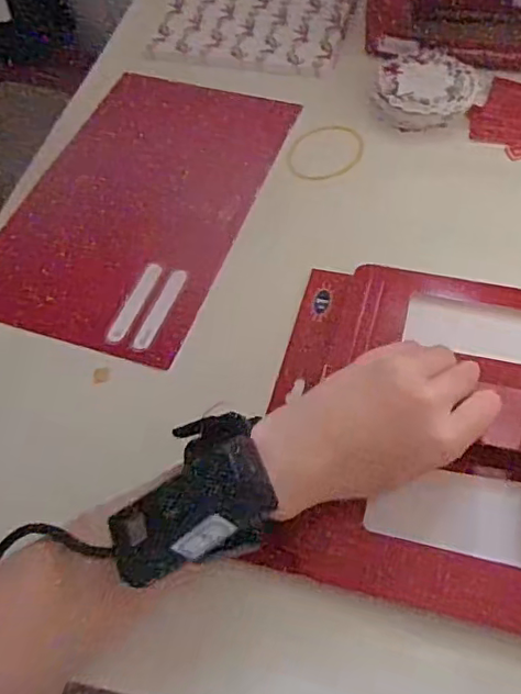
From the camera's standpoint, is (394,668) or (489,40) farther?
(489,40)

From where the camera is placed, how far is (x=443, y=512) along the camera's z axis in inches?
13.35

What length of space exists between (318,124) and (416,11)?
138mm

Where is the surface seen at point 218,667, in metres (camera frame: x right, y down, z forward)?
(-0.020, 0.167, 0.358)

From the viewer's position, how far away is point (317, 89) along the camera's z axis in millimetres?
515

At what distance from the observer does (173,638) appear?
353 millimetres

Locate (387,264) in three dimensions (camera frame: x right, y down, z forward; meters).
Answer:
(0.092, -0.060, 0.447)

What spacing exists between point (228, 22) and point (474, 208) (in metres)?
0.30

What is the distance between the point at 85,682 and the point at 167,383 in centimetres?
16.4

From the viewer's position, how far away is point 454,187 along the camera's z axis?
46.2 centimetres

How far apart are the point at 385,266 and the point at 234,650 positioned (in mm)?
247

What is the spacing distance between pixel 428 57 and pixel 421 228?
0.16m

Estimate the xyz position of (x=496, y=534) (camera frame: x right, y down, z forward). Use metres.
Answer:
(0.124, 0.098, 0.331)

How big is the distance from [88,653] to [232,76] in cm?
42.9

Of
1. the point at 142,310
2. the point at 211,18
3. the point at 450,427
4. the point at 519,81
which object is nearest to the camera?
the point at 450,427

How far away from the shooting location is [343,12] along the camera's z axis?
563mm

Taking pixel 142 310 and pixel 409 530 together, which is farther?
pixel 142 310

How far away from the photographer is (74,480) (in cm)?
42.6

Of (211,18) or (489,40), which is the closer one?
(489,40)

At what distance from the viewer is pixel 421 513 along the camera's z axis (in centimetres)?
34.2

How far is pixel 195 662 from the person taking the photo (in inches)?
14.01

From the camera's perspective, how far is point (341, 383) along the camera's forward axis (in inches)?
12.41

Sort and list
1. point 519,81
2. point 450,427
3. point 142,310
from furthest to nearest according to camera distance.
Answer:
point 519,81
point 142,310
point 450,427
